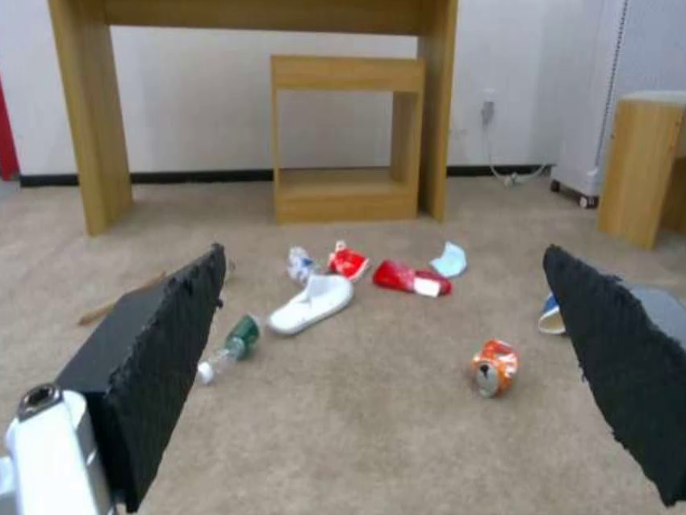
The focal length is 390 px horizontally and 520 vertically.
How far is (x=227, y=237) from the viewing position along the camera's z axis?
1414 mm

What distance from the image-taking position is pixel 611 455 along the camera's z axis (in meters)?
0.643

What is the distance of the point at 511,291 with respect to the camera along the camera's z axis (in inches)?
43.45

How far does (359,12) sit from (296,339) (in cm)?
121.4

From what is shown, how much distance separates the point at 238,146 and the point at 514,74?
153.9 cm

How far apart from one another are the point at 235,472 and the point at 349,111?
165.7 centimetres

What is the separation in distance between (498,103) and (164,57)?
176.0 centimetres

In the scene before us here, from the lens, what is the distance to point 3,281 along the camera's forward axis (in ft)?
3.700

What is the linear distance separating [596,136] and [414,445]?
1.579 metres

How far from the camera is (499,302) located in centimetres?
106.0

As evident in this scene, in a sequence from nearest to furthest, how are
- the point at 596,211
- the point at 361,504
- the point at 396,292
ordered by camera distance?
the point at 361,504 < the point at 396,292 < the point at 596,211

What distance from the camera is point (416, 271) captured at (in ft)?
3.634

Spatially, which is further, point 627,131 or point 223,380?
point 627,131

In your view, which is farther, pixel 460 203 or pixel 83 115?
pixel 460 203

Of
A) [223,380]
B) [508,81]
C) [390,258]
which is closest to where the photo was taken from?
[223,380]

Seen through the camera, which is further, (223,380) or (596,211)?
(596,211)

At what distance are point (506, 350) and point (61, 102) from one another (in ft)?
6.849

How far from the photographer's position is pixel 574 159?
71.85 inches

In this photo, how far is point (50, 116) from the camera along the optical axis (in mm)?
1850

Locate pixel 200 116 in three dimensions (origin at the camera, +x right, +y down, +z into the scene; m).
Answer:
(-0.713, -0.531, 1.956)

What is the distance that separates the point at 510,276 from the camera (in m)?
1.189

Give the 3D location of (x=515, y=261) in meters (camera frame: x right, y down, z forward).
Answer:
(0.583, 0.009, 1.278)

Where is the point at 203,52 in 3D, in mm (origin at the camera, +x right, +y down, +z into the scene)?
(-675, -747, 1894)
